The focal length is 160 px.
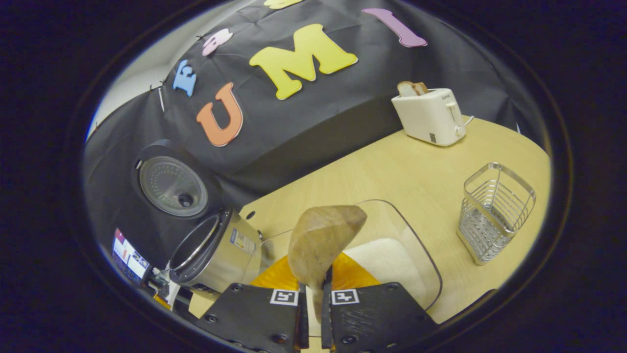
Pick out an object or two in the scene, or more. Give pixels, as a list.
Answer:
- empty chopstick holder (495, 211)

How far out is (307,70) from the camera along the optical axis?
0.43 metres

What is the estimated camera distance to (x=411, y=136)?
428 mm

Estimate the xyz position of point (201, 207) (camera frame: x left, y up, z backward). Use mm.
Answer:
(284, -48, -342)

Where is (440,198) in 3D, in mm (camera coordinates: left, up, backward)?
(-238, -16, -230)

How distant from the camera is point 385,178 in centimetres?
38.1

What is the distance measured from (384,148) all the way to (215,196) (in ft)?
1.80

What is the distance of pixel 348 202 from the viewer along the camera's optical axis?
385 millimetres

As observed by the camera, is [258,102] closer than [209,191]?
No

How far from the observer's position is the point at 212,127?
657mm

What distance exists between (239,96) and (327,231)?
75.9 centimetres

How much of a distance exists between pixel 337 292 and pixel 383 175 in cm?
38.7

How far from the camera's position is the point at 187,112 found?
616mm

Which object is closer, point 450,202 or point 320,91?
point 450,202

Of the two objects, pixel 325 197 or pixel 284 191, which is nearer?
pixel 325 197

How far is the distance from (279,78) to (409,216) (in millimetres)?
664

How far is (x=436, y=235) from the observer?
0.18 m

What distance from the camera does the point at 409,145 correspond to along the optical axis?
42.8 cm
